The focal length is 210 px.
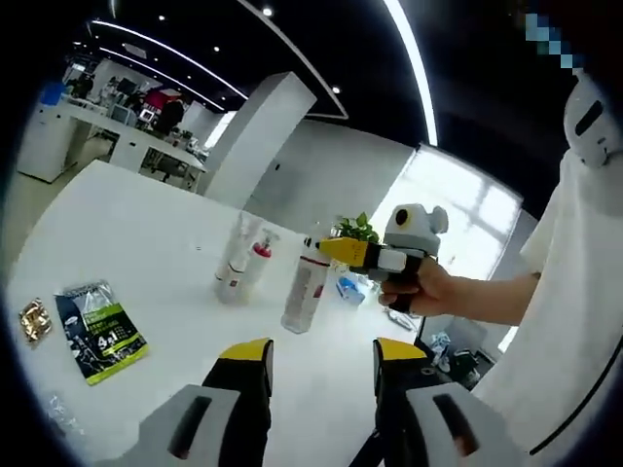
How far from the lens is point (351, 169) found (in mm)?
2889

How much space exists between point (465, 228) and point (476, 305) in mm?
2442

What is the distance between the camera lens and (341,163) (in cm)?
299.1

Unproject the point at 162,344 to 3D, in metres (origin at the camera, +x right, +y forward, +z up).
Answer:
(-0.220, 0.198, -0.136)

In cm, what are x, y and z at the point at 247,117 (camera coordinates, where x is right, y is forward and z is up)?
(-99.1, 225.8, 176.3)

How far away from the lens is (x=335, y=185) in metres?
2.961

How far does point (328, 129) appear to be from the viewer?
10.661ft

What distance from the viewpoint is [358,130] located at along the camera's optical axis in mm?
2963

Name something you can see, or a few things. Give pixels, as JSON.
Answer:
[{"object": "green-and-black sachet", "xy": [99, 331]}, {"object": "white worktop", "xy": [127, 224]}, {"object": "small gold packet", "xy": [35, 320]}]

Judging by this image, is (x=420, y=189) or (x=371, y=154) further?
(x=371, y=154)

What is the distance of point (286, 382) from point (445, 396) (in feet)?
1.024

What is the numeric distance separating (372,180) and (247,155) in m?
1.760

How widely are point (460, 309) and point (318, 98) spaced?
3.599m

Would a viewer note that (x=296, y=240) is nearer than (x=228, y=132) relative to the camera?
Yes

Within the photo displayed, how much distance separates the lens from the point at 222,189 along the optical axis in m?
2.492

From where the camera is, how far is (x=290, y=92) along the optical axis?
228.7 centimetres

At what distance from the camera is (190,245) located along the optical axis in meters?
0.483

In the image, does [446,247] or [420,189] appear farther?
[420,189]
